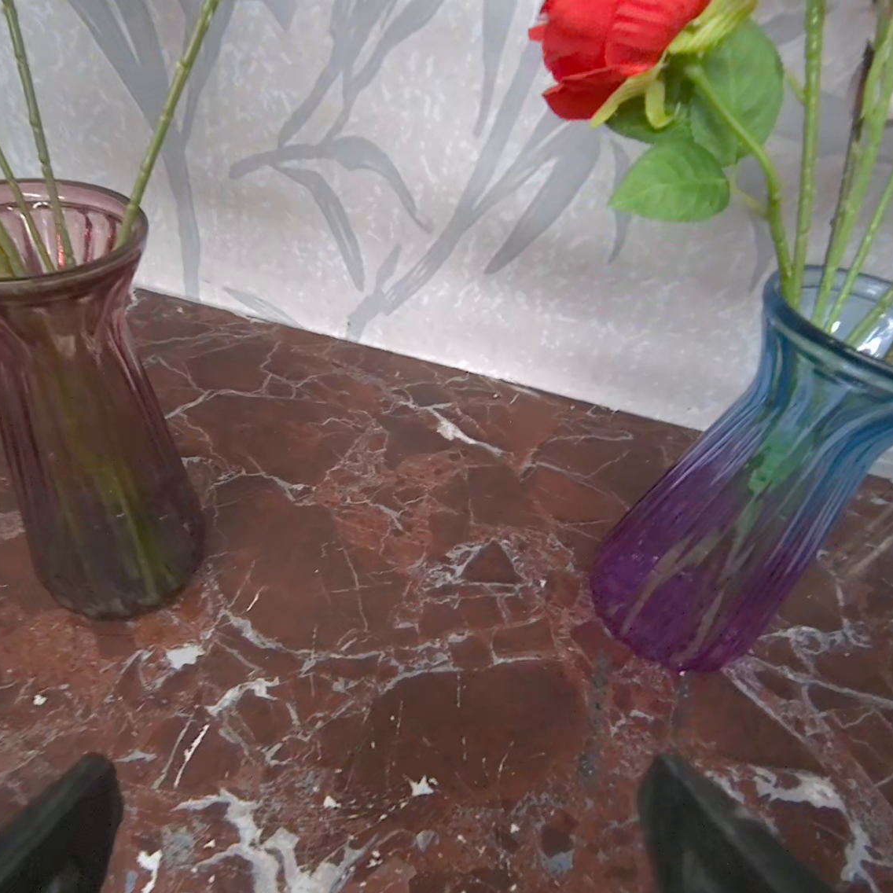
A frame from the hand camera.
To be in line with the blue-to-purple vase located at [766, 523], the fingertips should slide 21.2 centimeters right.
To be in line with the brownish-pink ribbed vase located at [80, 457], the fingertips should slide 14.2 centimeters left.
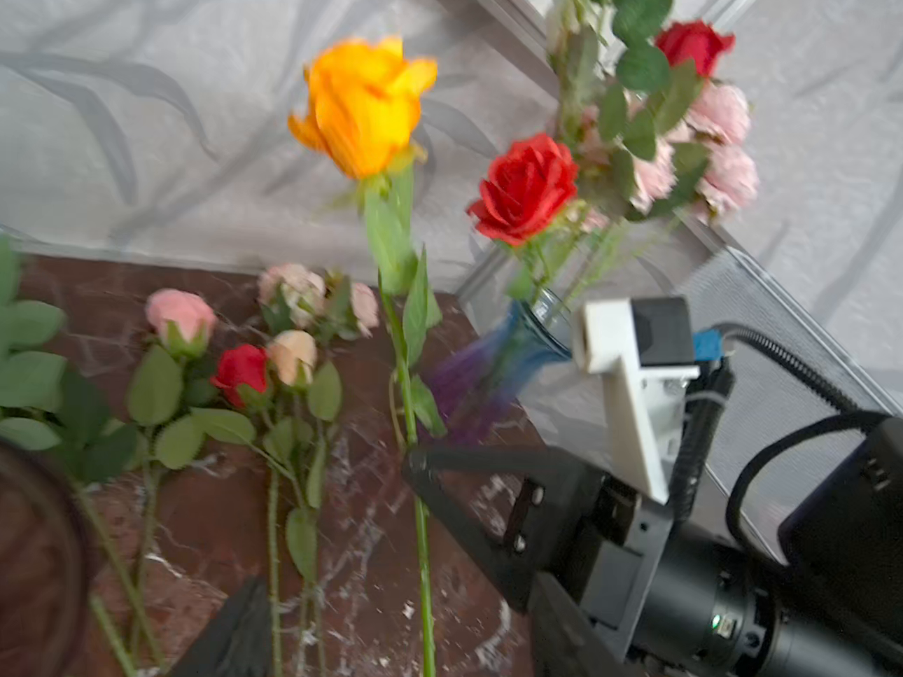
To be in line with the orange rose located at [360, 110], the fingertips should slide 1.5 centimeters left.
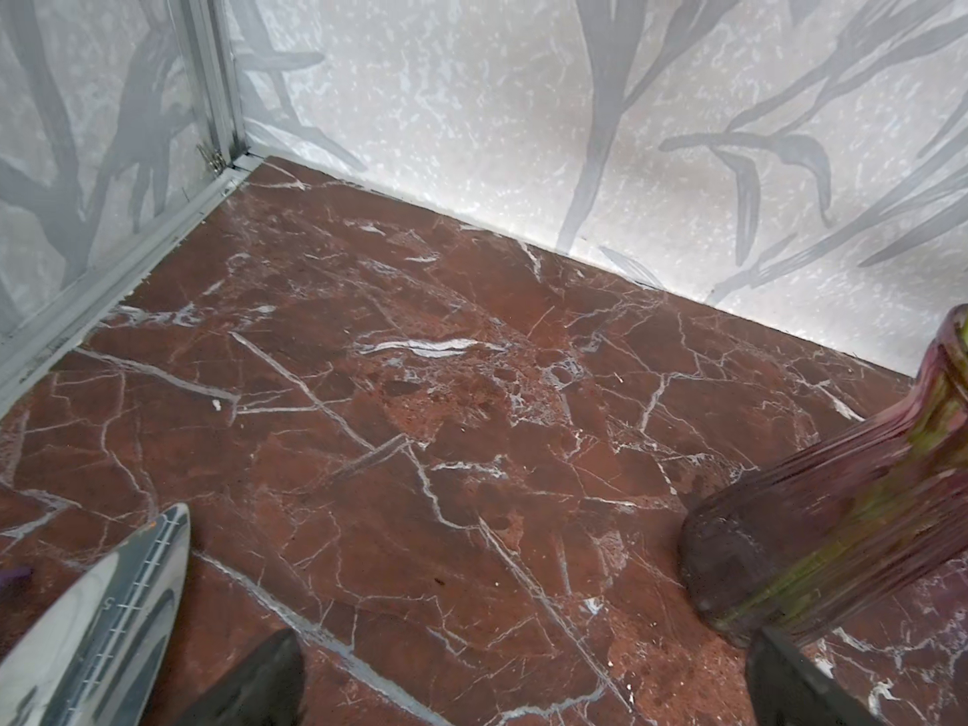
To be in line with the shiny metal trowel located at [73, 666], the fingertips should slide 19.3 centimeters left.
